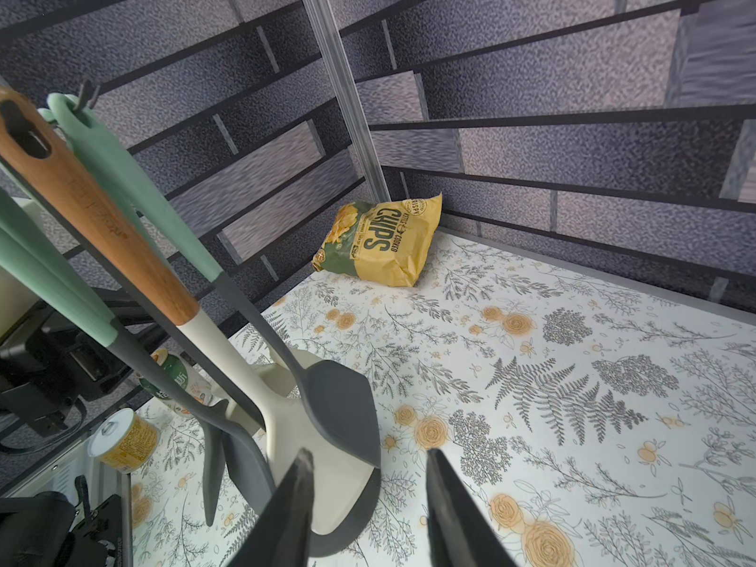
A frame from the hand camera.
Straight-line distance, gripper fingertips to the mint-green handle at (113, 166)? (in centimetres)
18.5 centimetres.

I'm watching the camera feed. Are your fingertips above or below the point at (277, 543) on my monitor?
Above.

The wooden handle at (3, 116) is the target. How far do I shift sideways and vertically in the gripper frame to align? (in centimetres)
Left by 14.8 centimetres; up by 8.8 centimetres.

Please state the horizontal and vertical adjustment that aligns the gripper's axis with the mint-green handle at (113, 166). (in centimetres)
Left by 13.3 centimetres; up by 6.6 centimetres.

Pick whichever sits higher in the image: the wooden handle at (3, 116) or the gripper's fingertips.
The wooden handle at (3, 116).

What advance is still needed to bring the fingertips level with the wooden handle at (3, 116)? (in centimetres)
7.9 centimetres.

